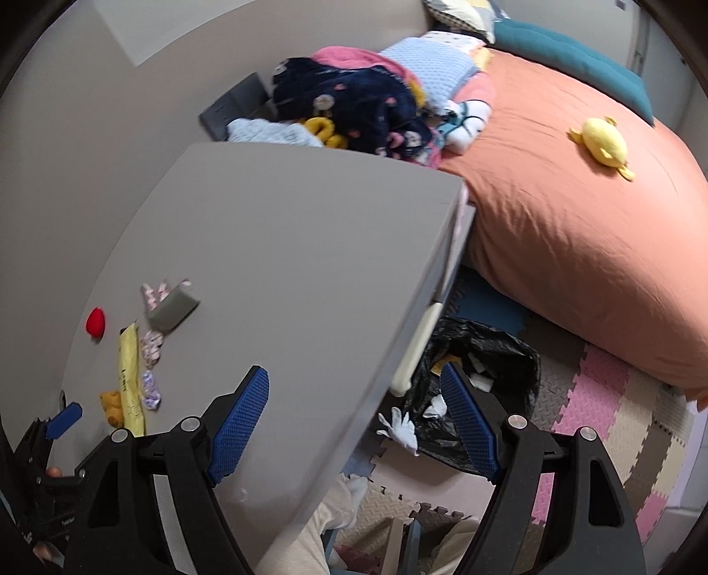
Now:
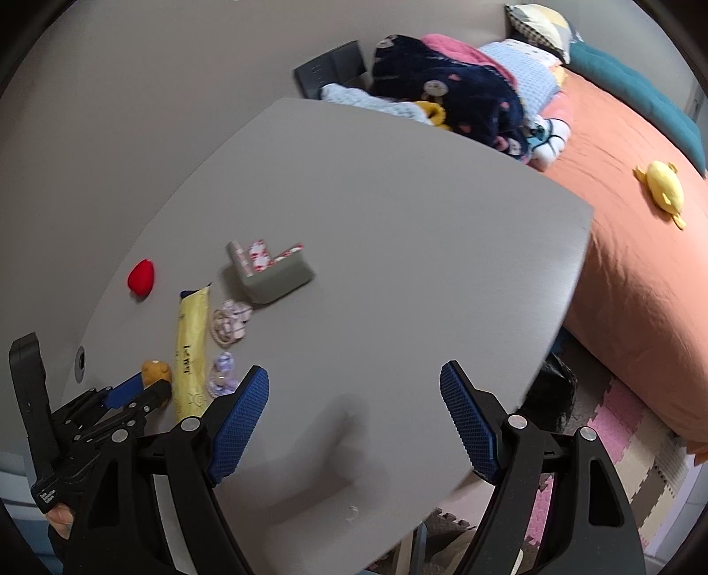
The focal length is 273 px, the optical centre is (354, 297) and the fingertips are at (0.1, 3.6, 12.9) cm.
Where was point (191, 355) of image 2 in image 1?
[126, 377]
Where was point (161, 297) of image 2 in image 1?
[111, 336]
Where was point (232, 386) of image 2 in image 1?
[154, 396]
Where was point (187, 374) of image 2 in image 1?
[125, 392]
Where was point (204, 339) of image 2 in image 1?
[136, 363]
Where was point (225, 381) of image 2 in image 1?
[149, 393]
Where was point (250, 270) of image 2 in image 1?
[156, 305]
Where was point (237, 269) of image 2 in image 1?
[145, 306]
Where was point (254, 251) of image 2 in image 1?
[161, 289]
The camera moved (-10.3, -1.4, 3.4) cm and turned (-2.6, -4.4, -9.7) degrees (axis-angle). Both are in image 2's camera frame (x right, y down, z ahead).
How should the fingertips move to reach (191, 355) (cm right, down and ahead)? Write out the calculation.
Same point in image 1: (126, 377)
Lens distortion: too large to triangulate
Depth ≈ 19.5 cm
Right of the camera ≈ -13.7 cm
Down from the camera ≈ 4.9 cm
Offset = (right, down, depth) - fingertips = (-13.7, 4.9, 19.5) - (0.1, 3.6, 12.9) = (-13.8, 1.3, 6.6) cm
Between the fingers? no
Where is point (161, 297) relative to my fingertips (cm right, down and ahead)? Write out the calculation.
Same point in image 1: (111, 336)
Lens distortion: too large to triangulate
Depth ≈ 26.1 cm
Right of the camera ≈ -22.6 cm
Down from the camera ≈ -0.1 cm
Offset = (right, down, depth) - fingertips = (-22.6, -0.1, 26.1) - (0.1, 3.6, 12.9) = (-22.7, -3.7, 13.2) cm
Between the fingers? no
